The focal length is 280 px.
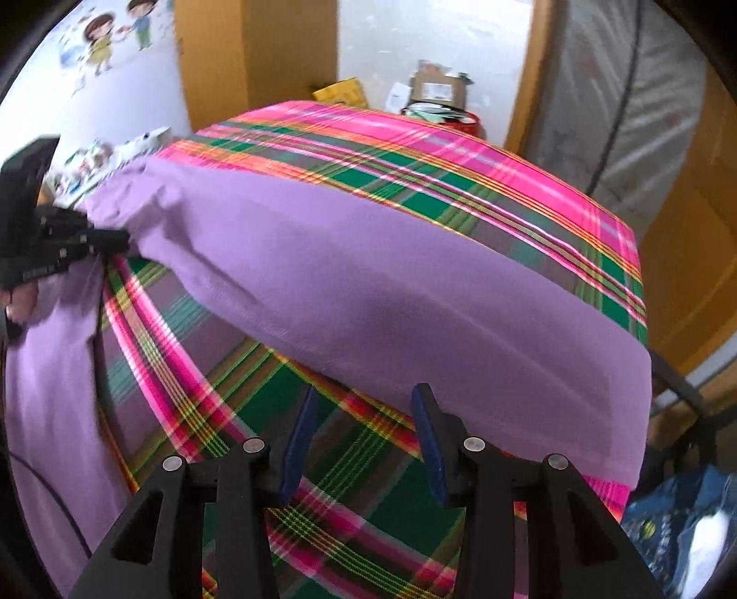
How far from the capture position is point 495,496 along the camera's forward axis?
54 millimetres

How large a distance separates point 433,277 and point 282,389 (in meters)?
0.11

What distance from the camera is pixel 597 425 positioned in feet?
0.39

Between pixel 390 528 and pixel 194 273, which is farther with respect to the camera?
pixel 194 273

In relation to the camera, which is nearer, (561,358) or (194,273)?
(561,358)

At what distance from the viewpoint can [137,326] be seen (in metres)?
0.15

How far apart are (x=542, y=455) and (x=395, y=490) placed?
0.08 m

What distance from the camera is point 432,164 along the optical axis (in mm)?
296

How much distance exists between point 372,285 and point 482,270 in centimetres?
7.9

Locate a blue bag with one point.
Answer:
(681,525)

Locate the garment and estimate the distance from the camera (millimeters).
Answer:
[392,276], 177 millimeters

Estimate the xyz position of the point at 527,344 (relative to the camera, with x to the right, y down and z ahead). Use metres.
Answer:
(0.096, 0.017, 0.151)

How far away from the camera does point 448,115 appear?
2.845 ft

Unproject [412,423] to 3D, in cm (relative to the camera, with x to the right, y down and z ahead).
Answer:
(2.2, 5.2, 12.9)

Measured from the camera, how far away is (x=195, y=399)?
0.13 meters

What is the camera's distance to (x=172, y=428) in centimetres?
11.9

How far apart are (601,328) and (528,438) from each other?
0.371 feet

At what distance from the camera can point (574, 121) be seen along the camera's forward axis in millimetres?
821

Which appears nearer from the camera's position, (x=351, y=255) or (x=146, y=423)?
(x=146, y=423)
